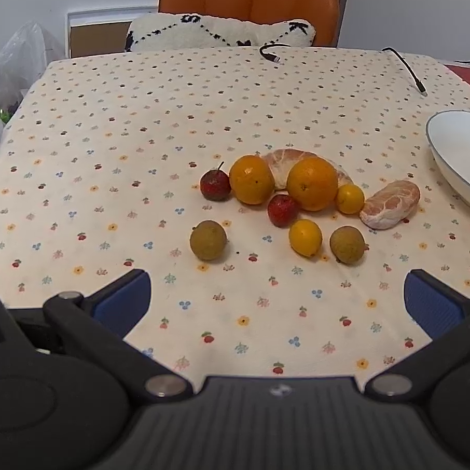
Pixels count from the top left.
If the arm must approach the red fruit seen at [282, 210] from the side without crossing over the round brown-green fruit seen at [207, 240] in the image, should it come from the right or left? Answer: right
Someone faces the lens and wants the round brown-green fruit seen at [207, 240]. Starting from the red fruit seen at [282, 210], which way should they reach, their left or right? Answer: right
